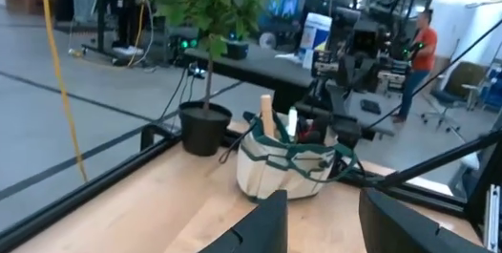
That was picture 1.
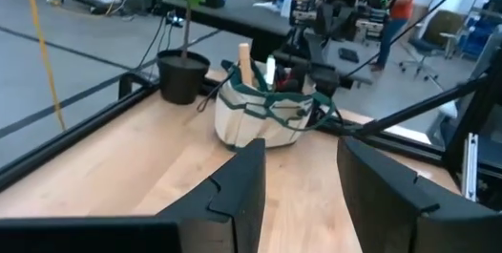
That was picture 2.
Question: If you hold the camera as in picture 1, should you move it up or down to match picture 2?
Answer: Down.

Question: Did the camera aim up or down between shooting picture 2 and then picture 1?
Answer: Up.

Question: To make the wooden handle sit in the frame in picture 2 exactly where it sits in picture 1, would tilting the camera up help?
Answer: Yes.

